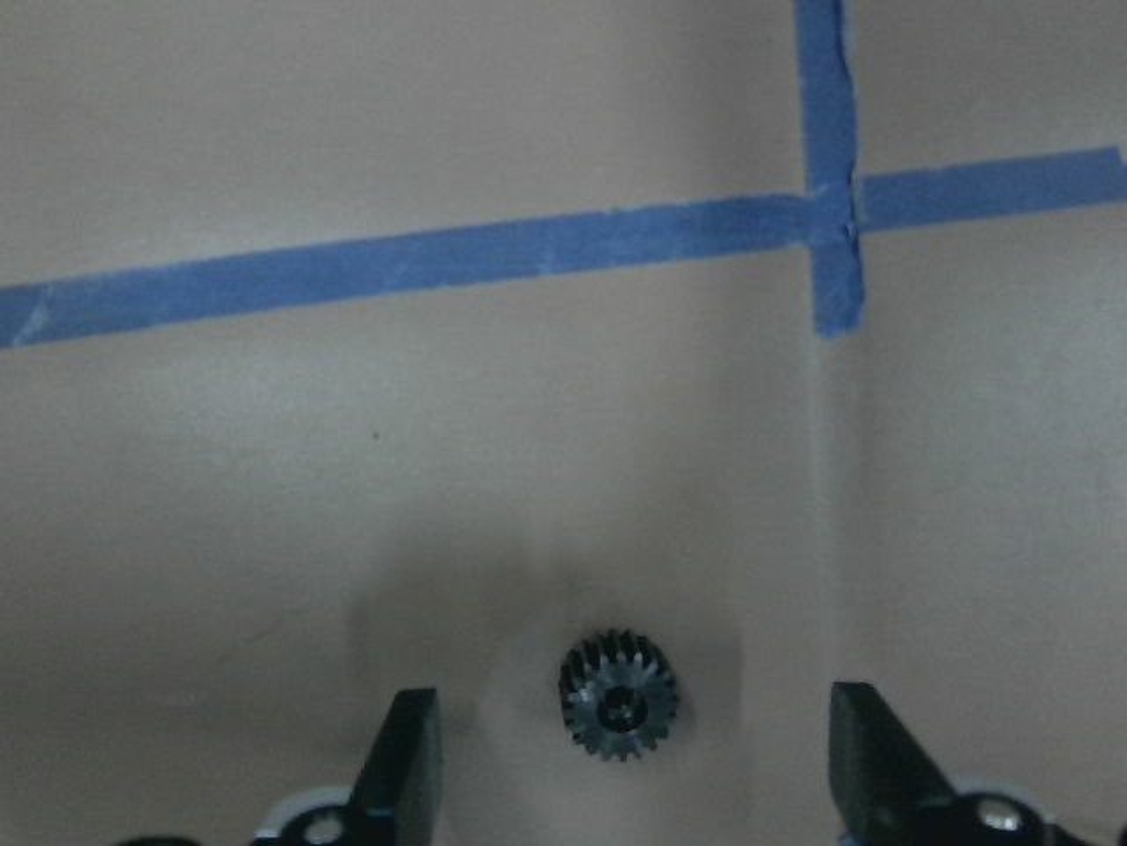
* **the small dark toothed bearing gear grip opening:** 2.2 centimetres
